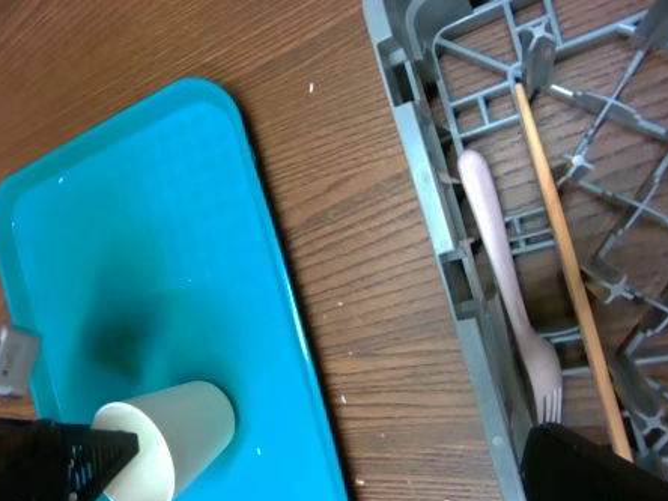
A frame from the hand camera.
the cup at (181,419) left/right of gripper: Left
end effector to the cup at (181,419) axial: 17.9 centimetres
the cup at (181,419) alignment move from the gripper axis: 7.6 centimetres to the left, 15.3 centimetres down
